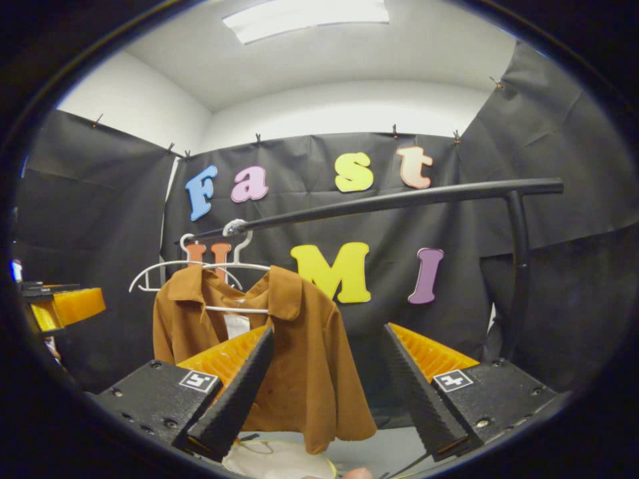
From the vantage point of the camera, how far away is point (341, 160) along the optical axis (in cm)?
109.6

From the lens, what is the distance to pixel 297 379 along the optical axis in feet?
1.143

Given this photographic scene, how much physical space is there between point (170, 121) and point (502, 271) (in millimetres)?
2866

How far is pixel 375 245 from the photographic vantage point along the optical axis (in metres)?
0.950

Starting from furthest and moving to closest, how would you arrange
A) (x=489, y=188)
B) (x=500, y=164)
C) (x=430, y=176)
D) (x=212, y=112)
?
(x=212, y=112)
(x=430, y=176)
(x=500, y=164)
(x=489, y=188)

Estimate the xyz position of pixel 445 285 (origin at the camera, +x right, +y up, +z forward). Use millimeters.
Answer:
(589, -243, 852)

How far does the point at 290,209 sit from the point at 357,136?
0.657 meters

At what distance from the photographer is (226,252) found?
104.2 cm

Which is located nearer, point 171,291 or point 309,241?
point 171,291

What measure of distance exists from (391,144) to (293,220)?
43.38 inches

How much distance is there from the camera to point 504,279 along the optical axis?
23.84 inches

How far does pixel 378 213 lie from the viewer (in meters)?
0.990

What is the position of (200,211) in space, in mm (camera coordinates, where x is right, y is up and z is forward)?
(-693, 190, 1098)

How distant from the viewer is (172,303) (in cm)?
35.1

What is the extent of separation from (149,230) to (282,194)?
2.656ft

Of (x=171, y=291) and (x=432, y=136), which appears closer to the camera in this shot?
(x=171, y=291)

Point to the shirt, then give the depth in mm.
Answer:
[299,358], 356 mm

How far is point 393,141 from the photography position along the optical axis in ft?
3.635
